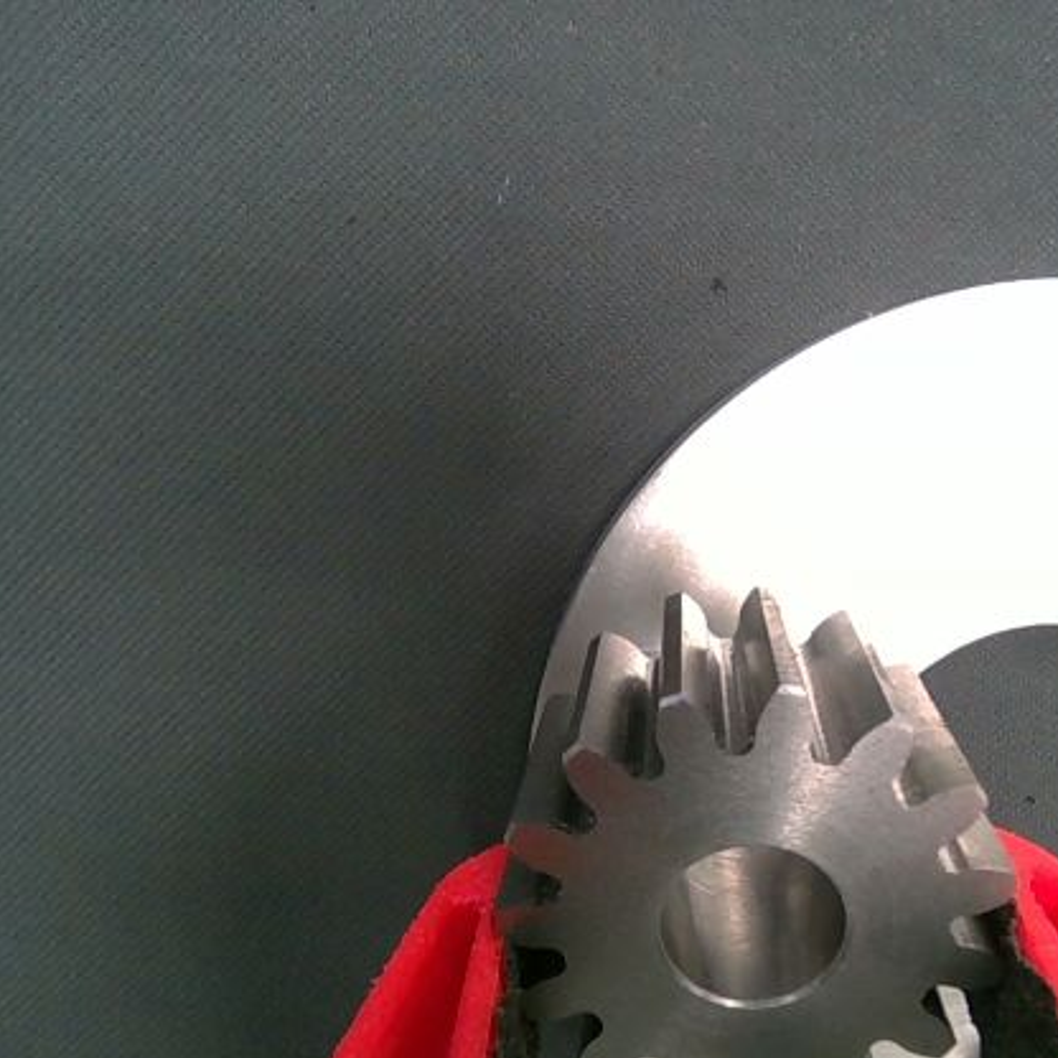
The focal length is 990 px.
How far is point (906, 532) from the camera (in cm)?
12.4
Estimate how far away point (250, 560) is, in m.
0.127
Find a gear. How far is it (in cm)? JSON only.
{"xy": [820, 888], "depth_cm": 8.5}
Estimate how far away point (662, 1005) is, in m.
0.081
